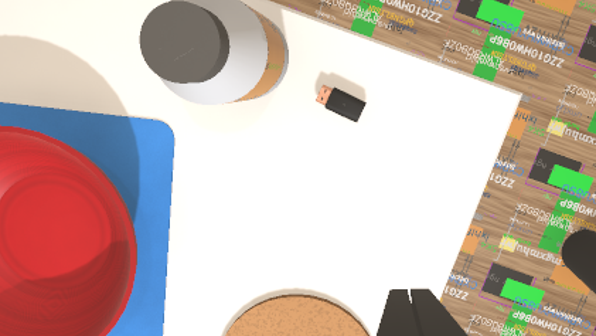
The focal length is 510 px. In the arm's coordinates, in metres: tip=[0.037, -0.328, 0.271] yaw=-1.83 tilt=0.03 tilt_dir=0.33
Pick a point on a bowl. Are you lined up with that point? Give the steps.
Bowl: pixel (16, 247)
Spot straight below the gripper: (386, 172)
Offset right in the picture: about -0.220 m
Offset up in the picture: about -0.038 m
Picture right, in the arm's axes = (cos(yaw), sin(yaw)) = (cos(-1.83), sin(-1.83)) = (-0.256, -0.967)
Picture up, in the arm's axes = (-sin(yaw), cos(yaw)) = (0.967, -0.256)
Move = offset right * picture right + offset up * picture up = -0.220 * (-0.256, -0.967) + (-0.038) * (0.967, -0.256) = (0.020, 0.222) m
New position = tip + move = (0.037, -0.328) + (0.020, 0.222) = (0.057, -0.106) m
Distance to move = sqrt(0.020^2 + 0.222^2) = 0.223 m
Lined up (within 0.02 m)? 0.223 >= 0.02, so no
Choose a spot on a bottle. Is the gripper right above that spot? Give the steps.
Bottle: pixel (214, 48)
Spot straight below the gripper: (386, 172)
Offset right in the picture: about -0.064 m
Offset up in the picture: about 0.067 m
Picture right, in the arm's axes = (cos(yaw), sin(yaw)) = (cos(-1.83), sin(-1.83)) = (-0.256, -0.967)
Picture up, in the arm's axes = (-sin(yaw), cos(yaw)) = (0.967, -0.256)
Move = offset right * picture right + offset up * picture up = -0.064 * (-0.256, -0.967) + 0.067 * (0.967, -0.256) = (0.081, 0.045) m
New position = tip + move = (0.037, -0.328) + (0.081, 0.045) = (0.118, -0.283) m
Distance to move = sqrt(0.081^2 + 0.045^2) = 0.093 m
Lined up (within 0.02 m)? 0.093 >= 0.02, so no
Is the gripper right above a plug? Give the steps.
Plug: pixel (340, 102)
Spot straight below the gripper: (386, 172)
Offset right in the picture: about -0.025 m
Offset up in the picture: about 0.042 m
Picture right, in the arm's axes = (cos(yaw), sin(yaw)) = (cos(-1.83), sin(-1.83)) = (-0.256, -0.967)
Picture up, in the arm's axes = (-sin(yaw), cos(yaw)) = (0.967, -0.256)
Move = offset right * picture right + offset up * picture up = -0.025 * (-0.256, -0.967) + 0.042 * (0.967, -0.256) = (0.047, 0.013) m
New position = tip + move = (0.037, -0.328) + (0.047, 0.013) = (0.084, -0.315) m
Distance to move = sqrt(0.047^2 + 0.013^2) = 0.049 m
Lined up (within 0.02 m)? 0.049 >= 0.02, so no
